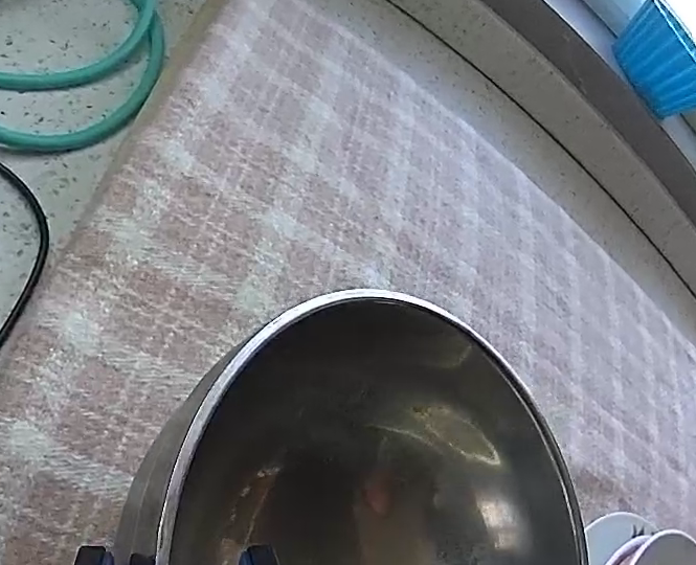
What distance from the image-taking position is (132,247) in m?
0.202

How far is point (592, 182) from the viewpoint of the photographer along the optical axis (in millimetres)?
571

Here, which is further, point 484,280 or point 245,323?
point 484,280

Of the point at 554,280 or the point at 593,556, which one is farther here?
the point at 554,280

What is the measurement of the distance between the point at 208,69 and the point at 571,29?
0.357 meters

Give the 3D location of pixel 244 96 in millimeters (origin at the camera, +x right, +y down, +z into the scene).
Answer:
(-41, -80, 266)

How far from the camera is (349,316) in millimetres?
161

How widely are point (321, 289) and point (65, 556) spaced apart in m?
0.136

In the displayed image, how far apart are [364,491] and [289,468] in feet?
0.086

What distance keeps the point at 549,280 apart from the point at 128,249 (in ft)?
0.823

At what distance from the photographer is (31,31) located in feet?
0.850

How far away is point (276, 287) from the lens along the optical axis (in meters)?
0.233

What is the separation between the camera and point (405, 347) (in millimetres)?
177

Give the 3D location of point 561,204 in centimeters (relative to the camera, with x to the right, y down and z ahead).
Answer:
(17.4, -6.7, 50.1)

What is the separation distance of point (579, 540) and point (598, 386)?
0.189 metres

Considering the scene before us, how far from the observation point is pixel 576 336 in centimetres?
35.9

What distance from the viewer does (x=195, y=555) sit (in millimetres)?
136

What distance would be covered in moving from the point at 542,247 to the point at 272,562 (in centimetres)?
30.7

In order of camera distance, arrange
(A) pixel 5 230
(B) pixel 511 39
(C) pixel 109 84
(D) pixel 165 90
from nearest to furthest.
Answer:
1. (A) pixel 5 230
2. (D) pixel 165 90
3. (C) pixel 109 84
4. (B) pixel 511 39

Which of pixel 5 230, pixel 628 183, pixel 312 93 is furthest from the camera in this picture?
pixel 628 183

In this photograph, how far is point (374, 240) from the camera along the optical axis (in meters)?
0.278

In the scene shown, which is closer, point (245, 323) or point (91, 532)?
point (91, 532)

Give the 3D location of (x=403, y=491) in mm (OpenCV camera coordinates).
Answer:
(18, 61, 184)
